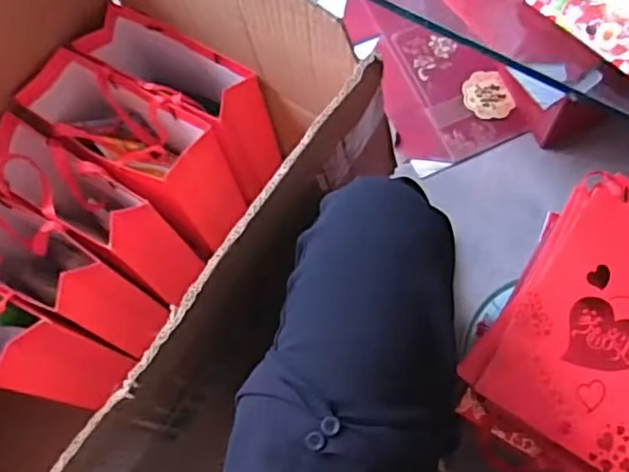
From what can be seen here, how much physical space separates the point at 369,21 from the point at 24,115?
546 millimetres

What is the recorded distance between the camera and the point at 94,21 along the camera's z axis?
28.73 inches

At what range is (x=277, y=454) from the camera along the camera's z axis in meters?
0.346

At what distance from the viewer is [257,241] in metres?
0.480

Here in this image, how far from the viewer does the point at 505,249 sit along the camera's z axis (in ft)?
2.816

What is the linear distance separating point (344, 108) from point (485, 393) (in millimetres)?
309

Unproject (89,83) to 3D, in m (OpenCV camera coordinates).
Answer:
(-0.245, -0.167, 0.746)

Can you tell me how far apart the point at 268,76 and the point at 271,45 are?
0.222 ft

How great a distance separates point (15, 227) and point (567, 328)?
0.609 metres

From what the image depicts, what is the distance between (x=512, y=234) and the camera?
86.8cm

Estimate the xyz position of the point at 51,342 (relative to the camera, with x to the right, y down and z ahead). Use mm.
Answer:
(-247, 106, 614)

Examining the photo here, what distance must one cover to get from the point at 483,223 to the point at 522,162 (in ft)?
0.379

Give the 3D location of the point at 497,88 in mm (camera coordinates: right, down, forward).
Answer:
(299, -235, 948)

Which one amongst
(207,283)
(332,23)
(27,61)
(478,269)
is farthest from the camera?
(478,269)

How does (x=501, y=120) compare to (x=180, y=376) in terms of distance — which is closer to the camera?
(x=180, y=376)

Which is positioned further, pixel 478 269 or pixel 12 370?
pixel 478 269

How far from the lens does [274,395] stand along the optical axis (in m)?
0.357

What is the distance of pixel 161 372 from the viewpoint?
0.446 m

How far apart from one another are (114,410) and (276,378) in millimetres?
128

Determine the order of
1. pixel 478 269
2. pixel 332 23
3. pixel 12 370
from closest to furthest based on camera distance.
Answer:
pixel 332 23, pixel 12 370, pixel 478 269

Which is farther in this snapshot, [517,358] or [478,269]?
[478,269]

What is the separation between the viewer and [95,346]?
63.4cm

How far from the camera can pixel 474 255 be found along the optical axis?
86.6 centimetres
